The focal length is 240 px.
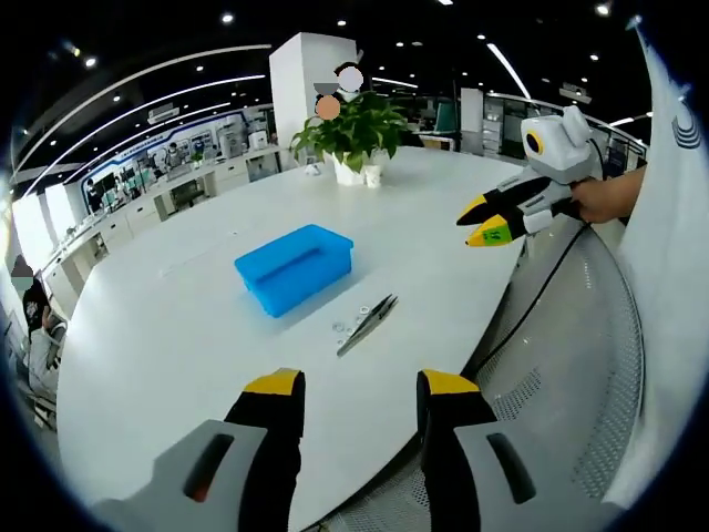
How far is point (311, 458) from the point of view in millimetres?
158

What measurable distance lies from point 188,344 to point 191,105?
634.0cm

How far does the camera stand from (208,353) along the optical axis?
25.7cm

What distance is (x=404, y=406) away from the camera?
0.654 feet

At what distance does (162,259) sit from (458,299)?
0.720 metres

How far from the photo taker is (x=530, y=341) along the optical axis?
0.210 m

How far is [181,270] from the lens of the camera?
43.2 centimetres

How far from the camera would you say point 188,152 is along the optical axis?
3844mm

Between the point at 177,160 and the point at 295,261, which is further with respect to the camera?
the point at 177,160

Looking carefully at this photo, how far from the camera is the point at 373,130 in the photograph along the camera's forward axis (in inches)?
25.22

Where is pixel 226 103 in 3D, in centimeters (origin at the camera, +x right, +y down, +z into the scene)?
(-322.3, -399.4, 397.6)

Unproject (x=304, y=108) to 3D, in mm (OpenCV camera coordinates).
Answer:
(-761, -2224, 2656)

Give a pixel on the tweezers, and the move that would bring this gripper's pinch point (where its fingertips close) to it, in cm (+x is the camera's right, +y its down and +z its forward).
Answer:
(368, 321), offset (0.9, 1.2, 18.1)

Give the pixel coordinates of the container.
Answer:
(295, 267)

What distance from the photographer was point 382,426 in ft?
0.603

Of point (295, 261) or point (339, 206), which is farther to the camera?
point (339, 206)

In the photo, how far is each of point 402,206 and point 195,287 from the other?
0.541m

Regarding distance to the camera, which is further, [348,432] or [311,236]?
[311,236]

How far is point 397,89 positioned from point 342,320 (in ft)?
18.133
